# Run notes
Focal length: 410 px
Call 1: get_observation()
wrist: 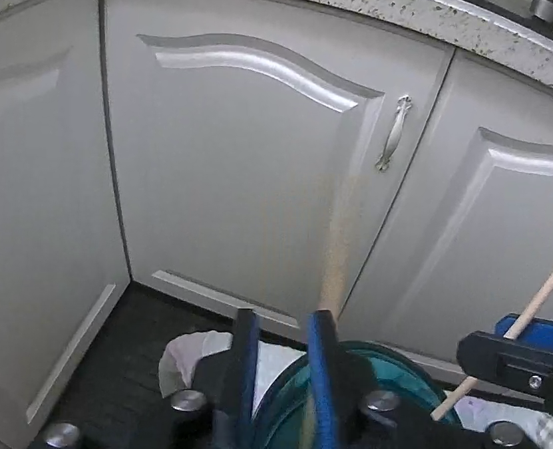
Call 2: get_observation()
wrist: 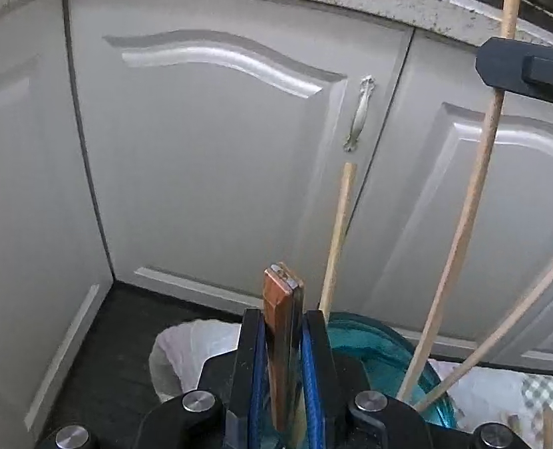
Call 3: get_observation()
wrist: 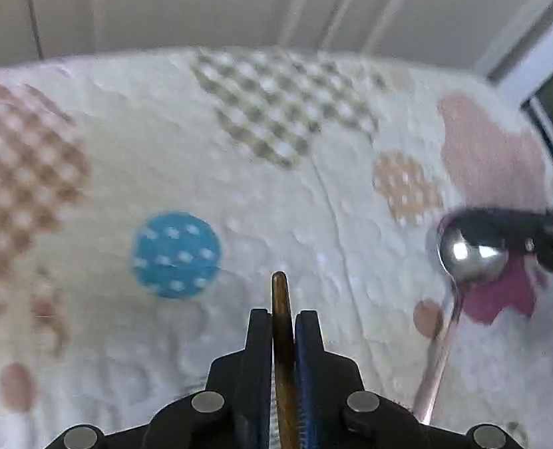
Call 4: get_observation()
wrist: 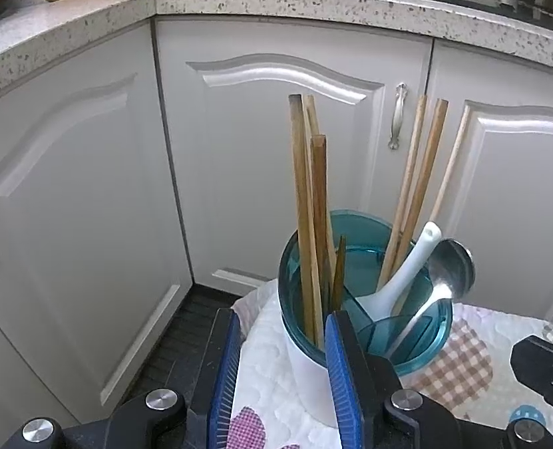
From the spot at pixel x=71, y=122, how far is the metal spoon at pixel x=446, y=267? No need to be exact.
497 mm.
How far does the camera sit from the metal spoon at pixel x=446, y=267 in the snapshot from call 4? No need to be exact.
261 mm.
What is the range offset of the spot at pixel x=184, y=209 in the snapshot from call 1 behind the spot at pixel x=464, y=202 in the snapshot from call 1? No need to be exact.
169 mm.
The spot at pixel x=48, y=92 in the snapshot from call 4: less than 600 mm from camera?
Yes.
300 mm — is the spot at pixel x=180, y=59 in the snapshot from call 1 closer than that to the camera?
No.
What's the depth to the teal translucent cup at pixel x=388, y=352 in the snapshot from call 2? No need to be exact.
220 mm.
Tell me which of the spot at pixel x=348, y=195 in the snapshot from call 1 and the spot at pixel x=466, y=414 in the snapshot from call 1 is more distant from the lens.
The spot at pixel x=348, y=195 in the snapshot from call 1.
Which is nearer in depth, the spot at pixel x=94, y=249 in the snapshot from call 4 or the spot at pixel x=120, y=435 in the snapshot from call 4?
The spot at pixel x=120, y=435 in the snapshot from call 4.
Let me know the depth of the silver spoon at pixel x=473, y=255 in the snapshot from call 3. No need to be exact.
206 mm.
